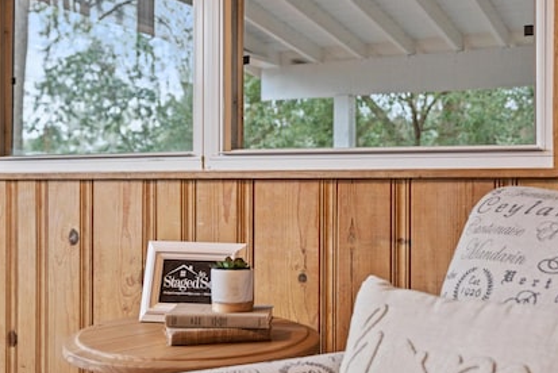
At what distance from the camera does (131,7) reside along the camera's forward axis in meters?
2.08

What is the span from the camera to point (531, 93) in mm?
1554

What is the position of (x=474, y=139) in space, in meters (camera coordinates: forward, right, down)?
(1.62, 0.49, -0.12)

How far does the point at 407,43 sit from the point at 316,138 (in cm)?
35

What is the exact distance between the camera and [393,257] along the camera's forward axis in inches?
63.6

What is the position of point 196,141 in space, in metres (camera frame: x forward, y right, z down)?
(1.93, -0.24, -0.13)

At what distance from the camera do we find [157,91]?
2.03 metres

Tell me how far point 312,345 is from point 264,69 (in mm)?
838

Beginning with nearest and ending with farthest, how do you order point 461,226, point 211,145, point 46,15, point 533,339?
point 533,339 < point 461,226 < point 211,145 < point 46,15

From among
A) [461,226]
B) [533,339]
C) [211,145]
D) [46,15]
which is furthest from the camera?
[46,15]

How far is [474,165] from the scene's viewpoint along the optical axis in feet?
5.22

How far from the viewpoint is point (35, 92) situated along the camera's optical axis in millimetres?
2293

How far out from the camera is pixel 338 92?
69.6 inches

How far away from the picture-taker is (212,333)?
133cm

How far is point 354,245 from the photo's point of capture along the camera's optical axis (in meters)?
1.66

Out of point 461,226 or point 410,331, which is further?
point 461,226

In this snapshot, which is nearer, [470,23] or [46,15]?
[470,23]

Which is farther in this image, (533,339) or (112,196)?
(112,196)

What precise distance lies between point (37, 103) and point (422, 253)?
146 cm

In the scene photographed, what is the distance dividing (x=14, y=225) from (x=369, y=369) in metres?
1.54

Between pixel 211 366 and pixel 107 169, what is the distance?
1.01 meters

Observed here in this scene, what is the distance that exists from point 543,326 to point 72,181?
1553 millimetres

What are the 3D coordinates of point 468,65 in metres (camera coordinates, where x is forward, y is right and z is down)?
(1.61, 0.47, -0.30)
